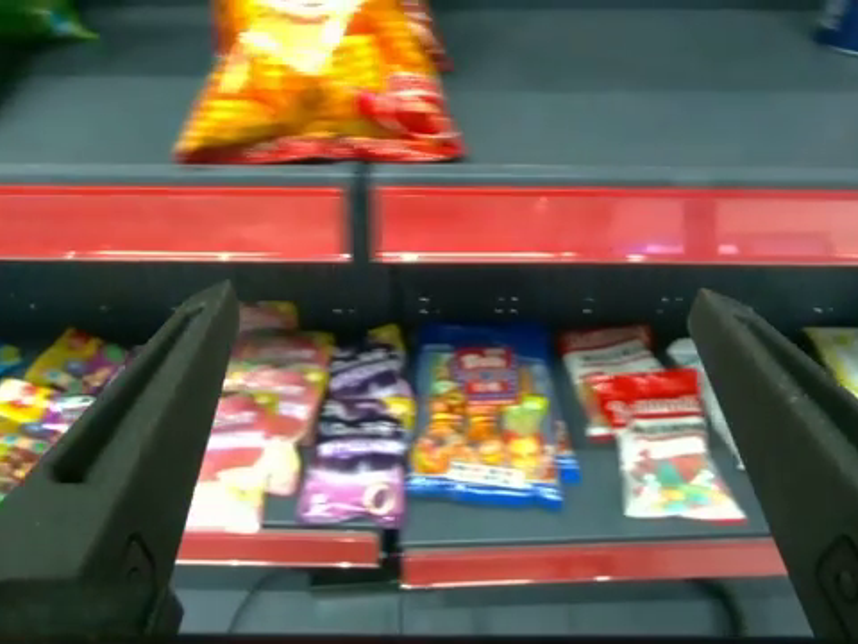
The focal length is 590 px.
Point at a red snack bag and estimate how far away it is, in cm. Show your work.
Position in the image: (649, 401)
Endpoints: (648, 372), (684, 516)
Span in the image = √((684 − 648)² + (516 − 372)²) = 148 px
Real span ≈ 14.3 cm
Distance from the camera = focal length × real span / span in the image = 590 × 14.3 / 148 = 57.0 cm
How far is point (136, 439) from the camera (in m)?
0.083
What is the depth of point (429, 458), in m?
0.542
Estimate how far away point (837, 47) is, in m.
0.398
